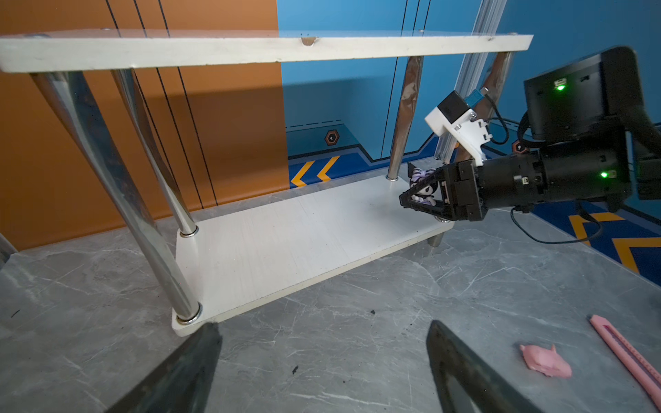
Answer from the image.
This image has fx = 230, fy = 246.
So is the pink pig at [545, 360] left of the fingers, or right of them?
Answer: right
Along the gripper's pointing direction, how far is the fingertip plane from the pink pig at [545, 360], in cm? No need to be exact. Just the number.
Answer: 12
